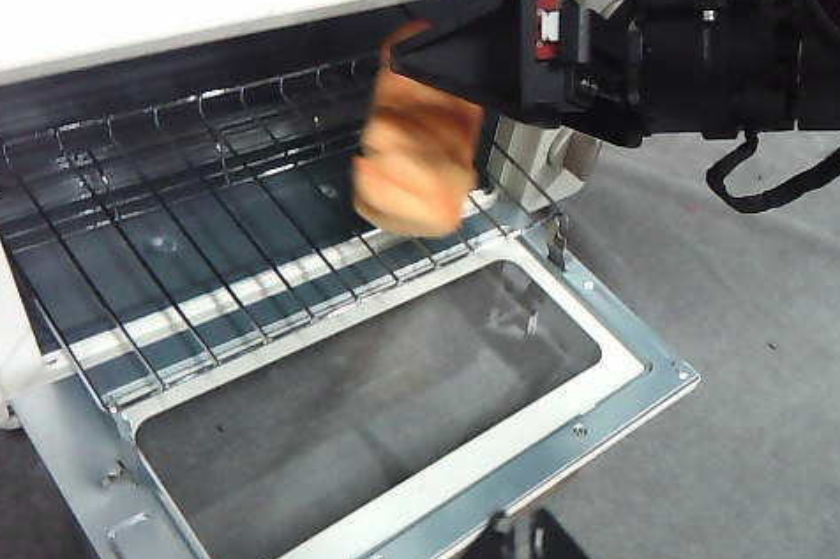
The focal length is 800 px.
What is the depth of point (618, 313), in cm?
47.5
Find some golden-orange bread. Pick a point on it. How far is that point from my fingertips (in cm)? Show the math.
Where the fingertips would meet: at (530, 535), depth ≈ 12.3 cm
Golden-orange bread: at (413, 173), depth ≈ 37.4 cm
Ahead = object depth - fingertip depth = 37.4 - 12.3 = 25.1 cm
Right of the fingertips ≈ -5.2 cm
Down from the fingertips ≈ -10.9 cm
Distance = √(ahead² + right² + down²) = √(25.1² + (-5.2)² + (-10.9)²) = 27.9 cm
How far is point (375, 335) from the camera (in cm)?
46.1
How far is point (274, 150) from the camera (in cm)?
46.8
